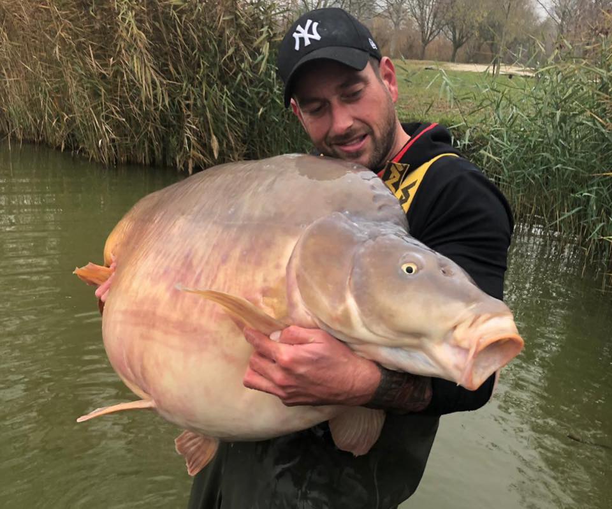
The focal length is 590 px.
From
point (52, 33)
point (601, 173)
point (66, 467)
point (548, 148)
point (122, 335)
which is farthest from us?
point (52, 33)

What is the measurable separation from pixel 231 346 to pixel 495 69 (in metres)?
6.92

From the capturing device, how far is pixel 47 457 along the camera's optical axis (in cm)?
294

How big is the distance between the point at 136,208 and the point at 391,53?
29349 millimetres

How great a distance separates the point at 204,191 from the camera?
5.30 feet

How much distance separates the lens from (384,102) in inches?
72.2

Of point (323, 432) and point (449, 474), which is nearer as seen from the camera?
point (323, 432)

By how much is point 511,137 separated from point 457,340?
602 centimetres

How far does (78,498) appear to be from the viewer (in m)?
2.71

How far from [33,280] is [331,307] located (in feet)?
14.4

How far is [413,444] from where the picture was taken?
167 cm

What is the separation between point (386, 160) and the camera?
1863 mm

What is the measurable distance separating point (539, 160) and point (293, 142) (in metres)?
3.87

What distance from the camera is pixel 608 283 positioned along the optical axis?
597cm

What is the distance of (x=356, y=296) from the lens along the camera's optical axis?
1.13 meters

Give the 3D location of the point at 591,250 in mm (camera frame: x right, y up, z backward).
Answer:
(3034, 37, -6211)

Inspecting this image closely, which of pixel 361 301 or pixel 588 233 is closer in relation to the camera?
pixel 361 301

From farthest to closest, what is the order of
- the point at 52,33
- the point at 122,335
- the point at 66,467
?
the point at 52,33 → the point at 66,467 → the point at 122,335

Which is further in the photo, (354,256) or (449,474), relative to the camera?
(449,474)

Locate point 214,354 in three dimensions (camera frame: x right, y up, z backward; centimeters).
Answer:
(-21, -23, -135)

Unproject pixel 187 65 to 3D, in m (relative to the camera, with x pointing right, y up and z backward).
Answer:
(-1.70, 2.72, -8.42)

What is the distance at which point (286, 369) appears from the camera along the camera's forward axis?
1205mm

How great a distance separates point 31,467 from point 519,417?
277cm
